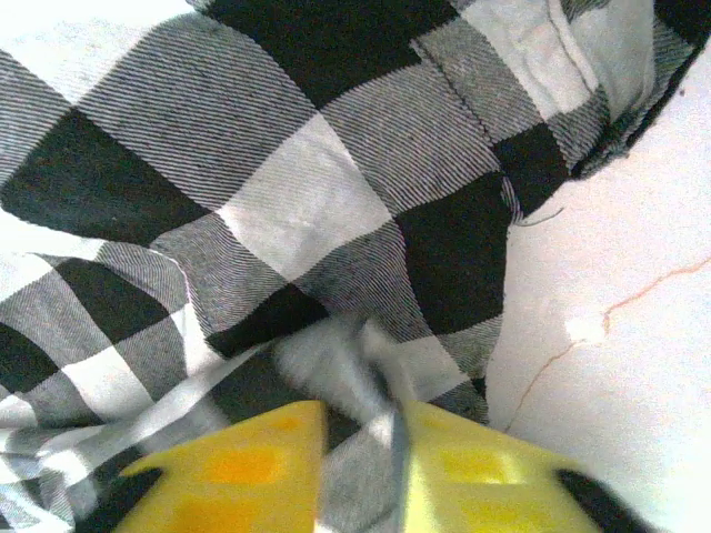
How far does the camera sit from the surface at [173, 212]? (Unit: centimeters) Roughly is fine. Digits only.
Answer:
12
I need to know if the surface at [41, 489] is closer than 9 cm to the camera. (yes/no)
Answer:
no
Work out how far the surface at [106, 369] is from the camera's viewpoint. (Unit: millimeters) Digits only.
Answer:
198
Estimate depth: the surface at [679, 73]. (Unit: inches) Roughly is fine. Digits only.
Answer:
4
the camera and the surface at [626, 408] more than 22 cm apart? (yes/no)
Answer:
no
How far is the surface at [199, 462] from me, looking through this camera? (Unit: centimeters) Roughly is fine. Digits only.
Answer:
7
